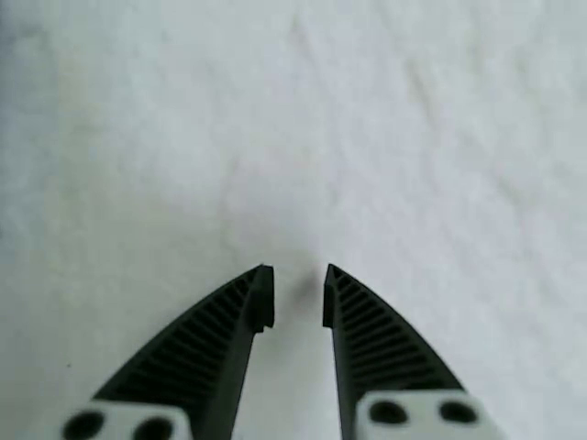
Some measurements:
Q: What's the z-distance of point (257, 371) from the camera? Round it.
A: 14 cm
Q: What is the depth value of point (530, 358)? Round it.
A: 13 cm
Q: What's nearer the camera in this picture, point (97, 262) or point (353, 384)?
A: point (353, 384)
